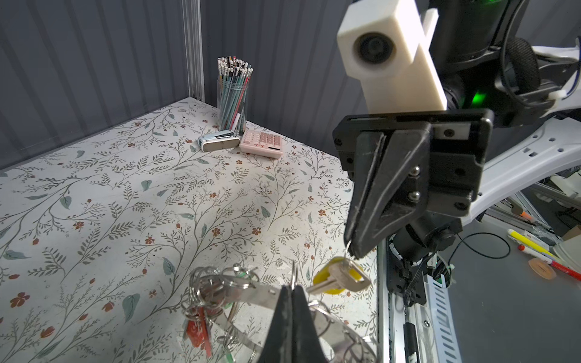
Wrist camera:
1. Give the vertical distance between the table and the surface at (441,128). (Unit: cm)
approximately 30.3 cm
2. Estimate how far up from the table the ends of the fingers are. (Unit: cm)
approximately 24.5 cm
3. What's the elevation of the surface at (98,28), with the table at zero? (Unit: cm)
approximately 19.4 cm
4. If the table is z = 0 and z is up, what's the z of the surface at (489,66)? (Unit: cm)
approximately 33.7 cm
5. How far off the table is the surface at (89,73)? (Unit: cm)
approximately 11.3 cm
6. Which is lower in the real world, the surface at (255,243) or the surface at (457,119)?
the surface at (255,243)
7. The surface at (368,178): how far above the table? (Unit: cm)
approximately 27.2 cm
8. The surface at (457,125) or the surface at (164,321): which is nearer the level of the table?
the surface at (164,321)
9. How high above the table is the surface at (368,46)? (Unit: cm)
approximately 33.2 cm
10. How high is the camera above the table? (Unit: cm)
approximately 34.3 cm
